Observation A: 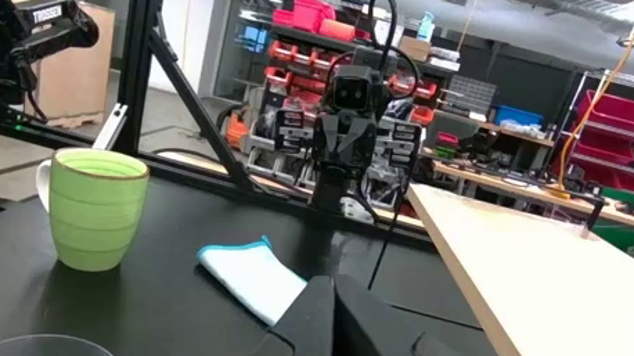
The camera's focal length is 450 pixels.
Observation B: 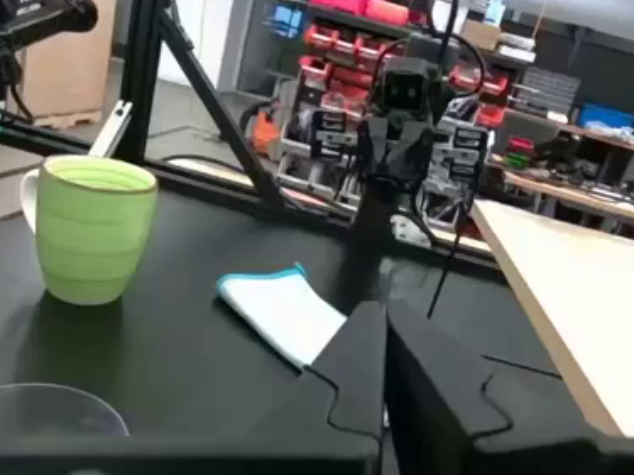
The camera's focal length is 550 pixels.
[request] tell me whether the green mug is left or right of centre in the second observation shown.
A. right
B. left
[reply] B
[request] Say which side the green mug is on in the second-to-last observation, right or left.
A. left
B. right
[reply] A
